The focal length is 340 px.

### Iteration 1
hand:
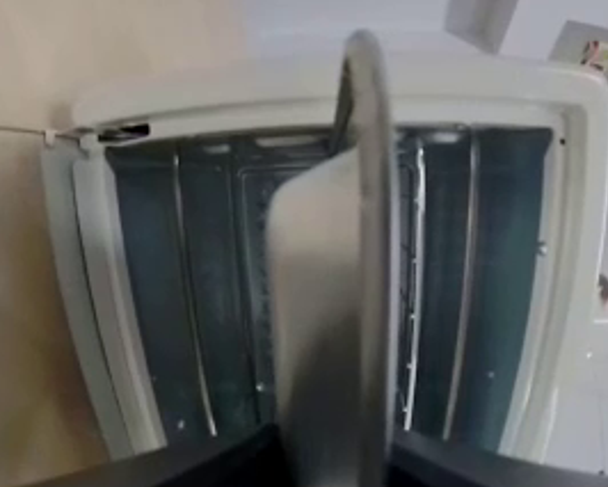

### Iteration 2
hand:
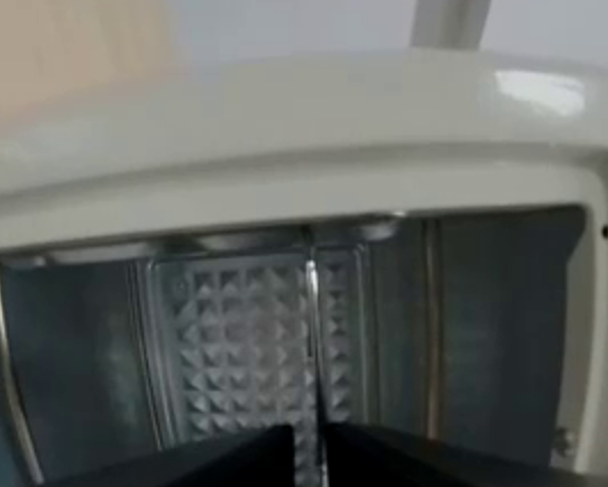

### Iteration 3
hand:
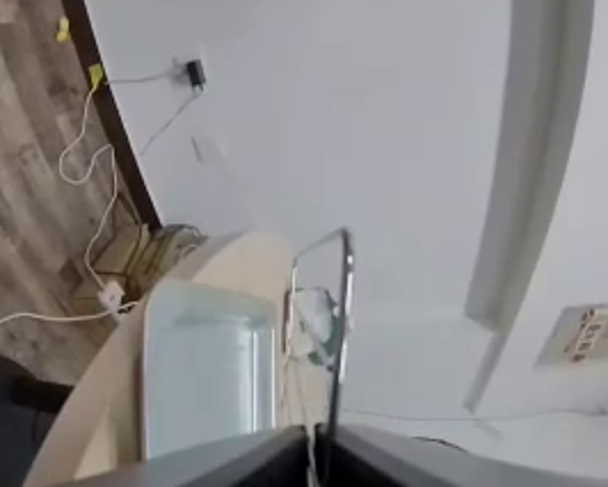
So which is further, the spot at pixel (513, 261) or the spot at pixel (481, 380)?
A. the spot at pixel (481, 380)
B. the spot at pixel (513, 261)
A.

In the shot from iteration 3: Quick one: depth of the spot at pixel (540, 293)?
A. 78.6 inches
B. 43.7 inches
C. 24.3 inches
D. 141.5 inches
B.

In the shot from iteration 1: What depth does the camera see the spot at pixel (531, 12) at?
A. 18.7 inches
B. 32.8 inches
B.

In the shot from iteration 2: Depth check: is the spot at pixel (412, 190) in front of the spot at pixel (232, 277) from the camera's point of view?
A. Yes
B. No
A.

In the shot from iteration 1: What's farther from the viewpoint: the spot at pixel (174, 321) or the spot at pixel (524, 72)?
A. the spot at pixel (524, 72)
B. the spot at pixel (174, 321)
B.

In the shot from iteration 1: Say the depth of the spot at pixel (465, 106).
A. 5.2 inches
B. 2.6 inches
A.

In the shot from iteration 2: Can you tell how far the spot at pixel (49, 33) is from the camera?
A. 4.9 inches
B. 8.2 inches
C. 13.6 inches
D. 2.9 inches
B.

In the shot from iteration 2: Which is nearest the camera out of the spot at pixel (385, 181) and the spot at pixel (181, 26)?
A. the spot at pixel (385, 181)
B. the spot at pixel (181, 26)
A.

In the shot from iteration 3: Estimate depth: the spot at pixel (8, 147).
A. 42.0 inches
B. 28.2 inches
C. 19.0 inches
B.

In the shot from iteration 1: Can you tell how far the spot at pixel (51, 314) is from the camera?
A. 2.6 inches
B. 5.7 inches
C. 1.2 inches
B.

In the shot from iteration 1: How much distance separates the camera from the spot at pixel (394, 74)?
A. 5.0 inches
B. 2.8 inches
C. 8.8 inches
A.

